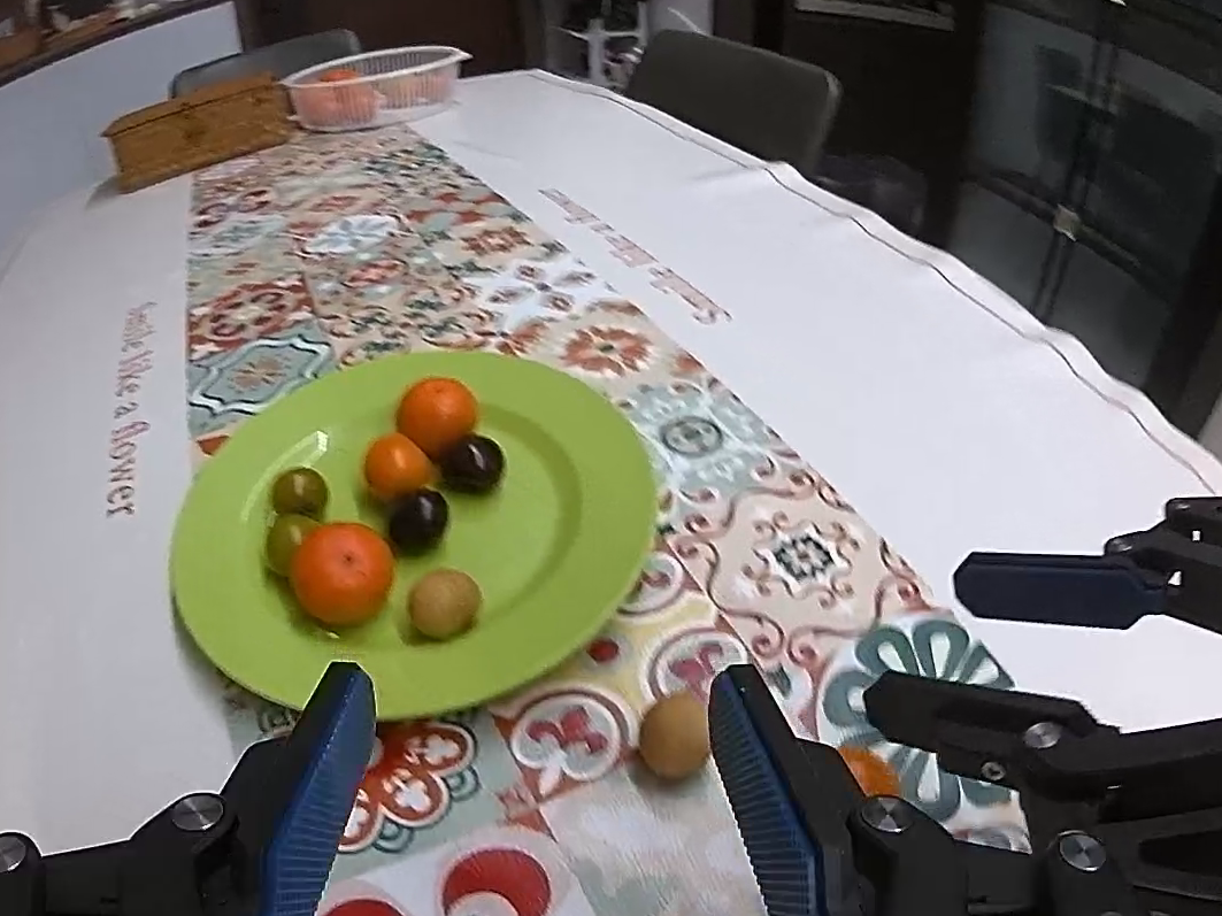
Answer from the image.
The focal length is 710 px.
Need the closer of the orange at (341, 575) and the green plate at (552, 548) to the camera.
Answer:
The orange, by the look of it.
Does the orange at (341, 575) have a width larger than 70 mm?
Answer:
no
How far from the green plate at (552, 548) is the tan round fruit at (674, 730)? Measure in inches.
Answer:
They're about 4.1 in apart.
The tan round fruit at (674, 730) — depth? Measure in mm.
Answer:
Close to 220 mm.
